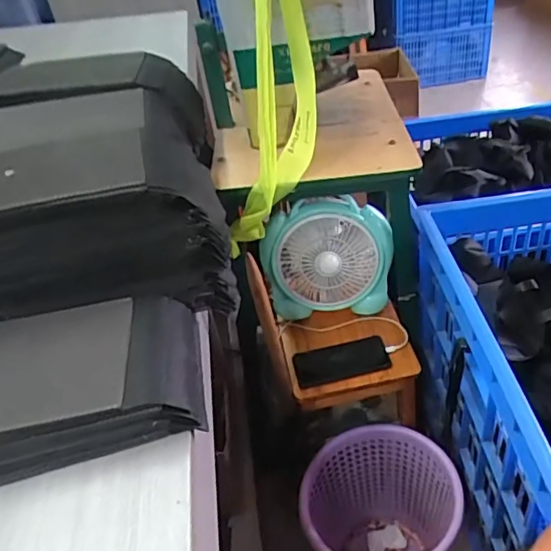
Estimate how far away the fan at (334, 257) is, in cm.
105.9
